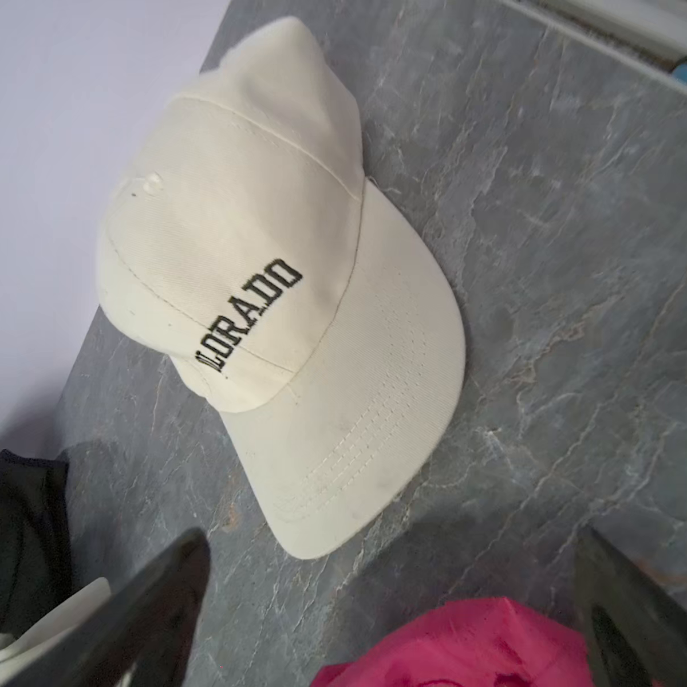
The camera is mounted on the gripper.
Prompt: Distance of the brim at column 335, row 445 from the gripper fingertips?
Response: about 0.105m

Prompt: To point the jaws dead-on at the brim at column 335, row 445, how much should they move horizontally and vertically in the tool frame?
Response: left 0.027m, then down 0.047m

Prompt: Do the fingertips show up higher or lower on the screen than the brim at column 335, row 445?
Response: lower

